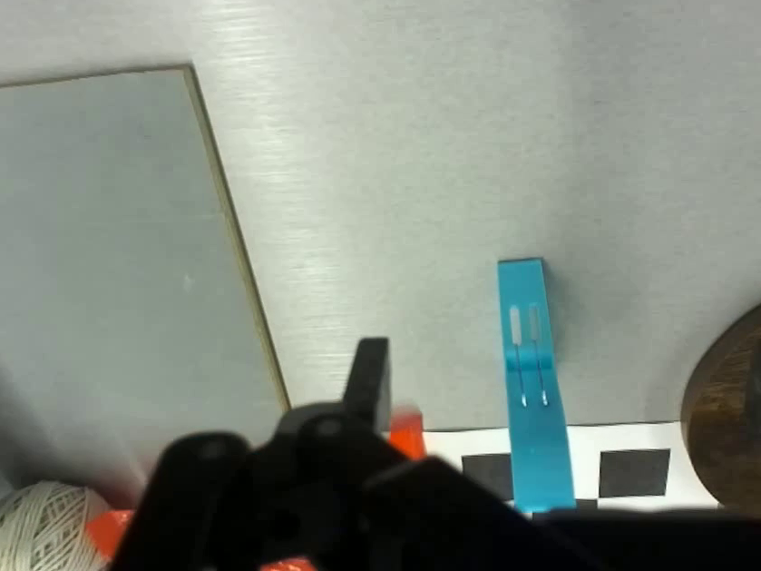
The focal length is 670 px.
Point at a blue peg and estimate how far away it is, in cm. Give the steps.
Position in the image: (531, 388)
Edge pixels: (506, 388), (558, 382)
Apparent size = sqrt((558 - 506)^2 + (388 - 382)^2) = 52 px
Actual size: about 2.2 cm
Distance from the camera = focal length * actual size / apparent size = 670 * 2.2 / 52 = 28.3 cm
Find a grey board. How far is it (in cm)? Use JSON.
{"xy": [53, 236], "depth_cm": 34.0}
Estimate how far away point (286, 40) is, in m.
0.283
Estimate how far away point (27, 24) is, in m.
0.289
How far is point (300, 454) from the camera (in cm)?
11.1
